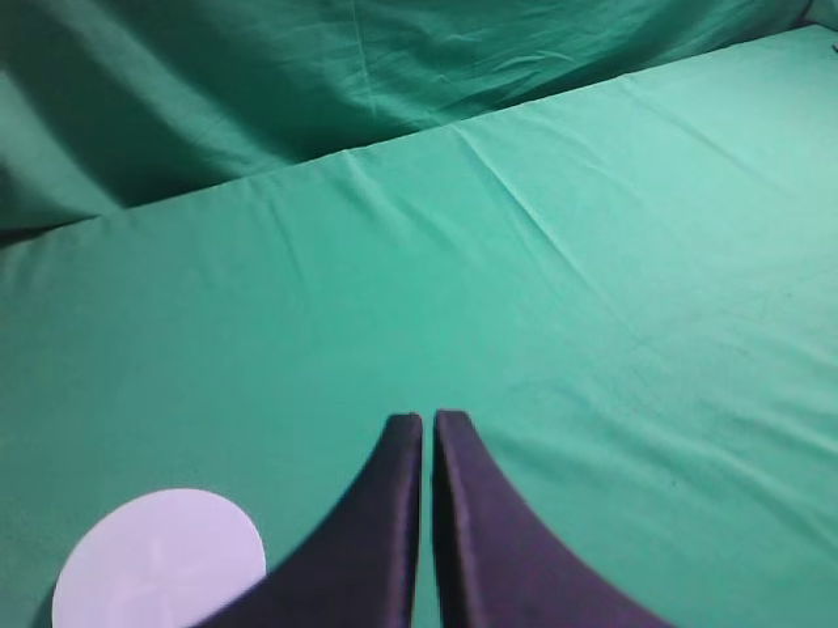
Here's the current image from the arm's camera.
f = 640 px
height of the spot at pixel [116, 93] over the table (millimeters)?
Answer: It's 110 mm up.
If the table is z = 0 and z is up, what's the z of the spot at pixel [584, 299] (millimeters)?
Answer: Its height is 0 mm.
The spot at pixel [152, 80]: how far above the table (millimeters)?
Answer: It's 113 mm up.
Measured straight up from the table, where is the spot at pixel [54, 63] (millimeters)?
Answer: Its height is 149 mm.
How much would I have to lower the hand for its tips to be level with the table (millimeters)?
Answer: The tips are 279 mm up.
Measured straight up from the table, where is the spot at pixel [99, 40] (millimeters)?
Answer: It's 159 mm up.
